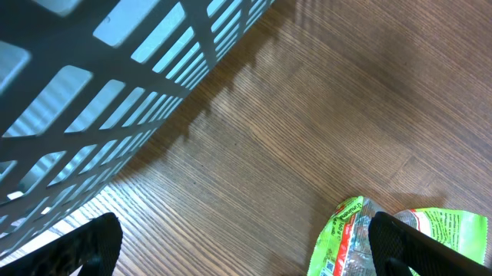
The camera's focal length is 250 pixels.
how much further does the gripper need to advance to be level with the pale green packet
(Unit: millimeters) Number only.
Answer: 126
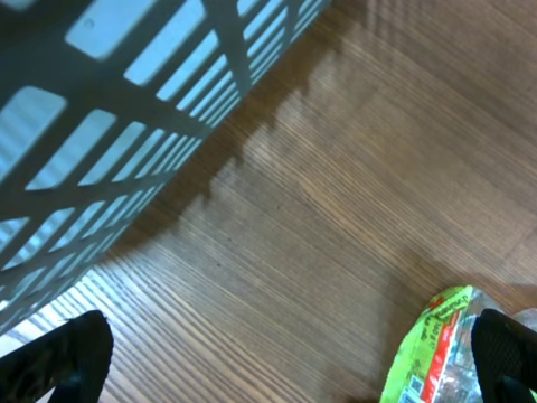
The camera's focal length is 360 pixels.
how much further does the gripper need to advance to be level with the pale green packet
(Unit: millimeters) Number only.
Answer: 105
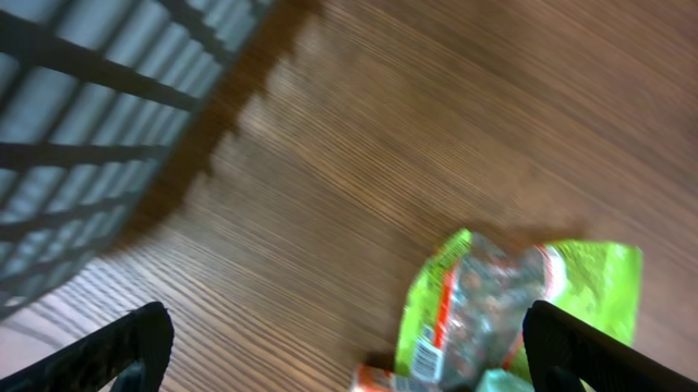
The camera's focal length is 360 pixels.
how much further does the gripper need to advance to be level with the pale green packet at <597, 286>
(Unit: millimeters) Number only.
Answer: 135
